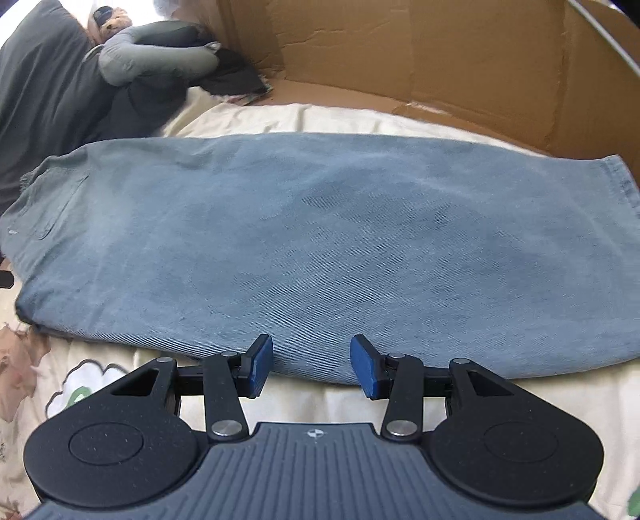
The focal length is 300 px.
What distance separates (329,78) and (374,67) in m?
0.084

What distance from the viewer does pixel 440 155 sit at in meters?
0.253

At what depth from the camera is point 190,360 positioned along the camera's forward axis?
16.1 cm

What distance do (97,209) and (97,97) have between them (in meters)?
0.256

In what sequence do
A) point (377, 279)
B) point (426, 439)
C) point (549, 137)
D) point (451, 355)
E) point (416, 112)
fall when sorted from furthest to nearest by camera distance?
point (416, 112)
point (549, 137)
point (377, 279)
point (451, 355)
point (426, 439)

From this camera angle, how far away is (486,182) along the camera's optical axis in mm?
227

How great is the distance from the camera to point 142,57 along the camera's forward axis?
0.360 meters

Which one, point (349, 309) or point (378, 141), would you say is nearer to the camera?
point (349, 309)

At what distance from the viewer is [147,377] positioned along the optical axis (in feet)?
0.248

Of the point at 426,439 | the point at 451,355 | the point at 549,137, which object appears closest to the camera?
the point at 426,439

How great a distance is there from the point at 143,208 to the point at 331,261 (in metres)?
0.223

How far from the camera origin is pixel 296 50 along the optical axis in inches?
14.71

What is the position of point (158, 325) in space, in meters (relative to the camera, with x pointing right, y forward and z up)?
(-0.125, 0.197, -0.036)

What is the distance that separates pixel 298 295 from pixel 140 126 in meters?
0.391

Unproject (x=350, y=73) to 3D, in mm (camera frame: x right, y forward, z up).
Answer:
(37, 359, 295)

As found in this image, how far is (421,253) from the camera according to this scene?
0.651 ft

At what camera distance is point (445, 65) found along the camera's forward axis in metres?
0.271

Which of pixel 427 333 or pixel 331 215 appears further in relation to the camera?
pixel 331 215

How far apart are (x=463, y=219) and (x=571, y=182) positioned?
0.140 m

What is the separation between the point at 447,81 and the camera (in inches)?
11.24

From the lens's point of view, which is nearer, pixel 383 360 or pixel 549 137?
pixel 383 360

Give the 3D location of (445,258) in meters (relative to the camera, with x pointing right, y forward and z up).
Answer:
(0.083, 0.193, 0.013)

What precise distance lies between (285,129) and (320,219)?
0.170 m
